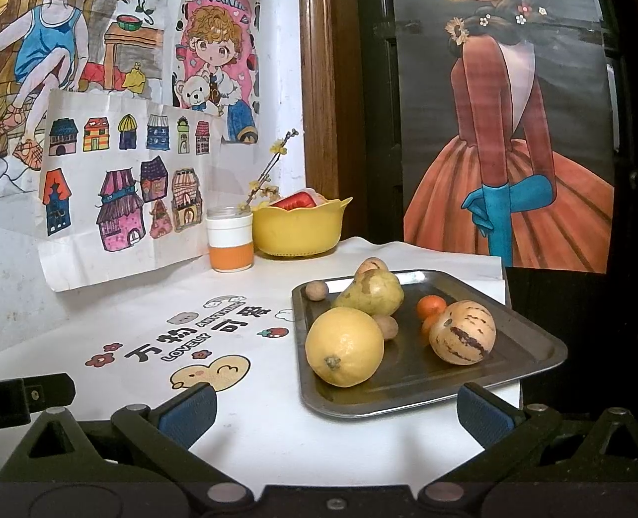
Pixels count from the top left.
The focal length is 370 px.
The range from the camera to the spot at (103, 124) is 42.0 cm.
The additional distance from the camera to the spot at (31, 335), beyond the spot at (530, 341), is 7.7 cm.
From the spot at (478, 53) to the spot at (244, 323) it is 90.1 cm.
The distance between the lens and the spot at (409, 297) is 43.5 cm.
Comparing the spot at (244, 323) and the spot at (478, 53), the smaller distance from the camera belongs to the spot at (244, 323).
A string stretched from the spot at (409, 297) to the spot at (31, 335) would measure 47.0 cm.
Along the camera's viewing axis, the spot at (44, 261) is 36.1 cm out.
